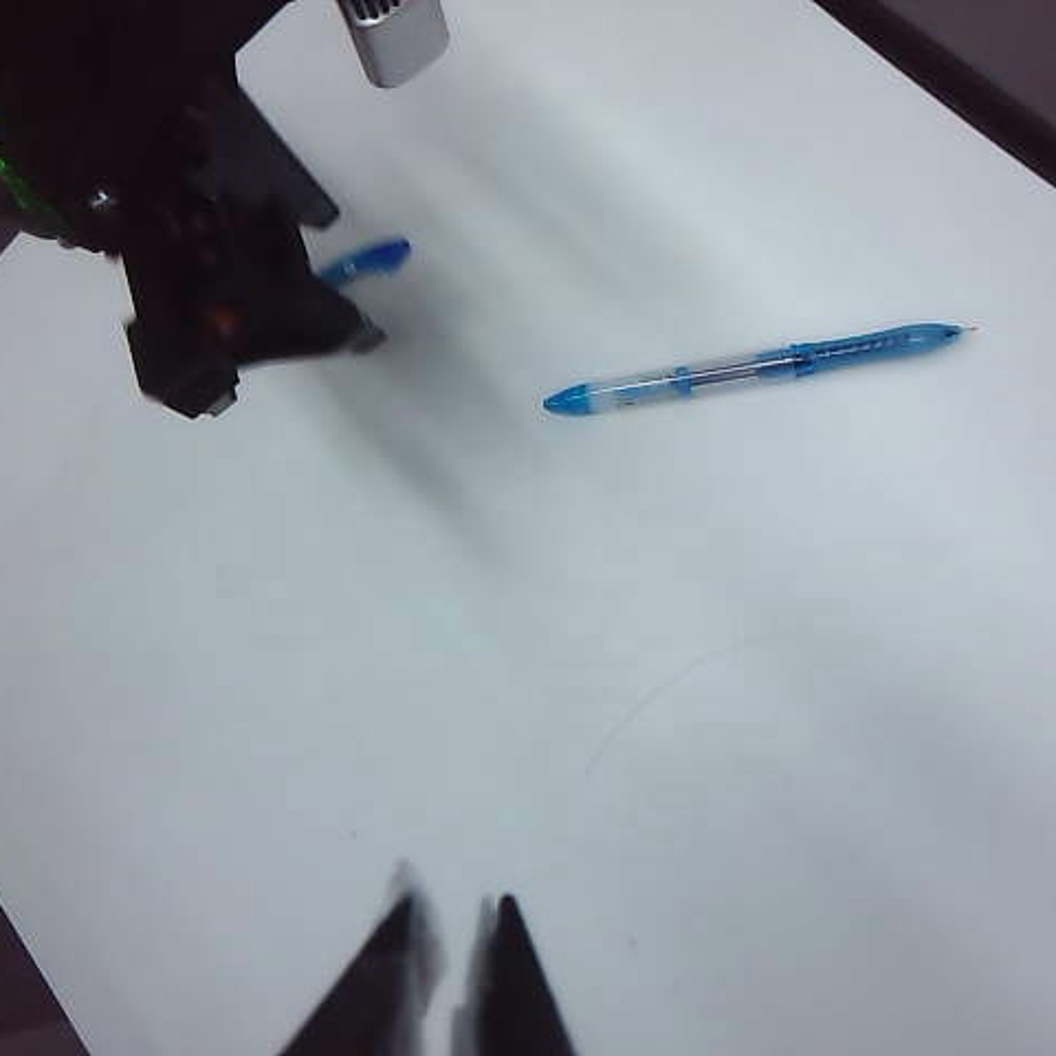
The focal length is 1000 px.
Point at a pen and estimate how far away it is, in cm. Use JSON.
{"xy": [744, 366], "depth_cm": 33.9}
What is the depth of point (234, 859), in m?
0.355
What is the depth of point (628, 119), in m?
0.370
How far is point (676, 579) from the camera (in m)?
0.332
